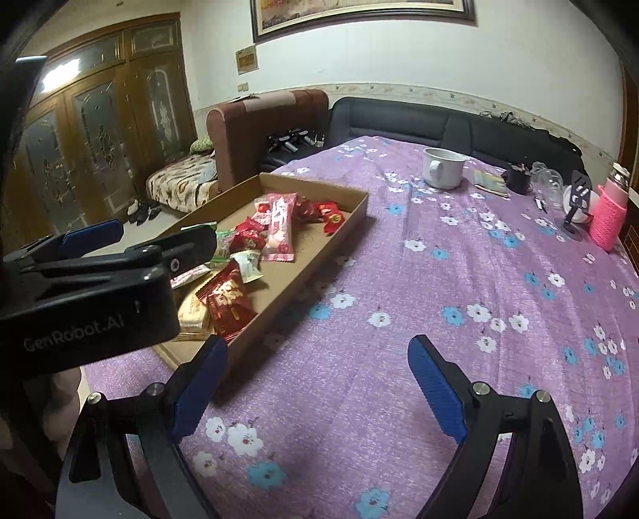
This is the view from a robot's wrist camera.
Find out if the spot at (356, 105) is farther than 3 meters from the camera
no
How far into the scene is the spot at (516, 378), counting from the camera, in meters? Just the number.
0.143
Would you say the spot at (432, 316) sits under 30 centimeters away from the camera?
yes
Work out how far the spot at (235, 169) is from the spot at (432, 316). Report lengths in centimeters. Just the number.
139.7
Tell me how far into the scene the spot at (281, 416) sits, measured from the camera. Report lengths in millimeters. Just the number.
149
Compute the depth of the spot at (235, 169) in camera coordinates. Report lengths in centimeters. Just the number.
130.3
